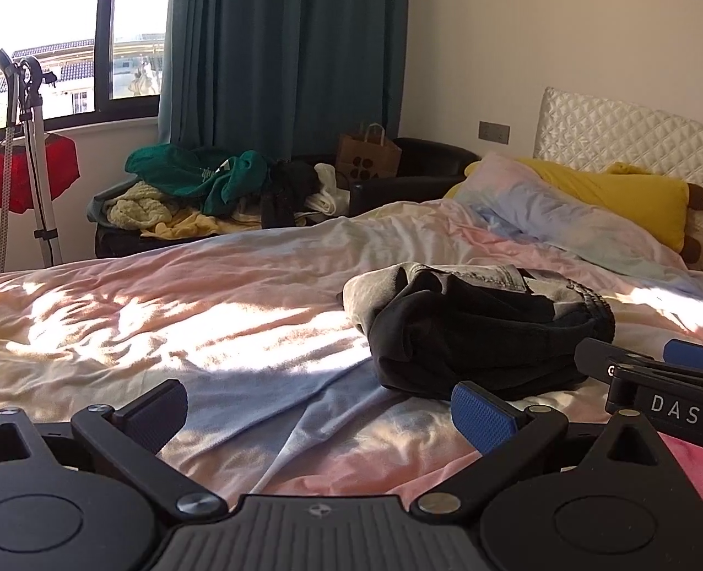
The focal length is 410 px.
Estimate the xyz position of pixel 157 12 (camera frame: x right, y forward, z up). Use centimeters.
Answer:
(-86.4, 142.8, 126.6)

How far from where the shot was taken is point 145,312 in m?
0.523

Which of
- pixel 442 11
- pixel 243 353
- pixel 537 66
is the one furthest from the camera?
pixel 442 11

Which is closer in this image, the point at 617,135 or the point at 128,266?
the point at 128,266

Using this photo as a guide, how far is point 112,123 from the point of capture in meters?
1.439

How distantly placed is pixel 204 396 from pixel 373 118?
6.548ft

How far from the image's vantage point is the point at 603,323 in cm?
46.4

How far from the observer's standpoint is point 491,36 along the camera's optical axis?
153.9 centimetres

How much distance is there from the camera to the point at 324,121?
6.317 ft

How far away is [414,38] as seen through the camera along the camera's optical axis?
1.928m

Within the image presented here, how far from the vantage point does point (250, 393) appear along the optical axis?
0.408m

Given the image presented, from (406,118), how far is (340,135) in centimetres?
42.4

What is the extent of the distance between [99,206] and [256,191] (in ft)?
2.018

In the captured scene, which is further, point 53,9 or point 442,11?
point 442,11

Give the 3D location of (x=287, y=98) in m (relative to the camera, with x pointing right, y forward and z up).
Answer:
(-0.283, 1.738, 0.858)

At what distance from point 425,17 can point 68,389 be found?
2.228 m

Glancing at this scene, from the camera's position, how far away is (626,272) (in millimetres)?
814

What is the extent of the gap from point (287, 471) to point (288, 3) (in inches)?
75.76

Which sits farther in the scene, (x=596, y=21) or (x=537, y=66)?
(x=537, y=66)

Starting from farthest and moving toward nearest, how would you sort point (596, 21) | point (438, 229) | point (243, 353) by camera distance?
point (596, 21) > point (438, 229) > point (243, 353)

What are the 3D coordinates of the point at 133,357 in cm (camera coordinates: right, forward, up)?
(-26.0, 43.9, -8.7)

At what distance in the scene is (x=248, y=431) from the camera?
1.171 feet

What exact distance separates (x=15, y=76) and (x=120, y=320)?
3.169 feet
